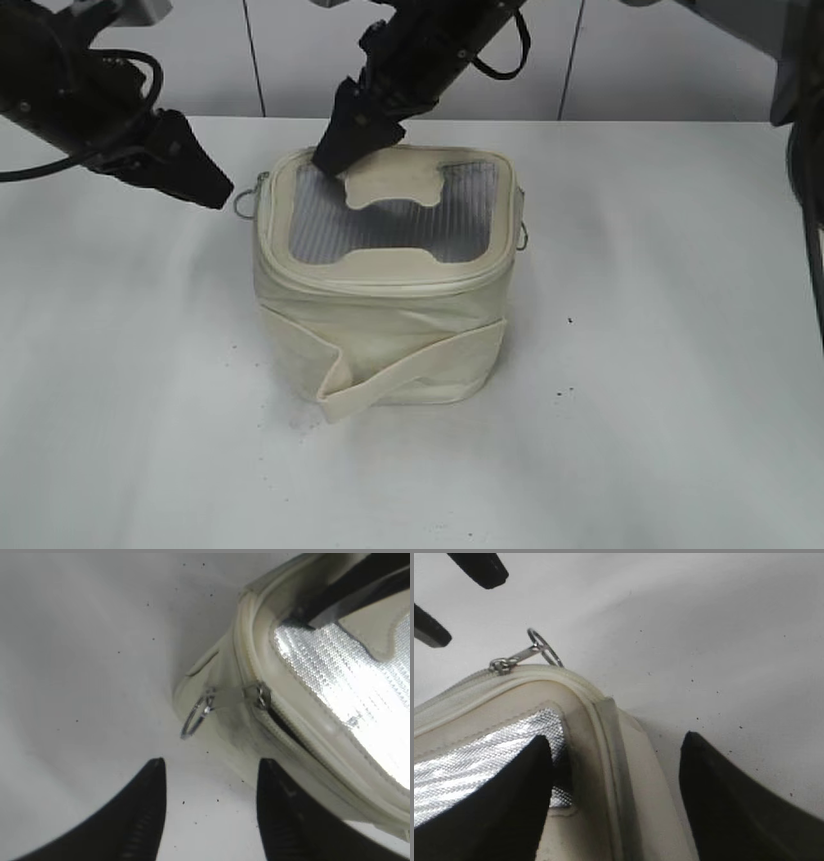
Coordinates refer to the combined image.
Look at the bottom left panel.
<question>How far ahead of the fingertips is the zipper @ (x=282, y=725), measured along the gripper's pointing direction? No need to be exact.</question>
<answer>2cm.</answer>
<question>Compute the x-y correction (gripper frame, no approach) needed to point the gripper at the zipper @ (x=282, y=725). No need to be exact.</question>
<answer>Right by 3cm / up by 2cm.</answer>
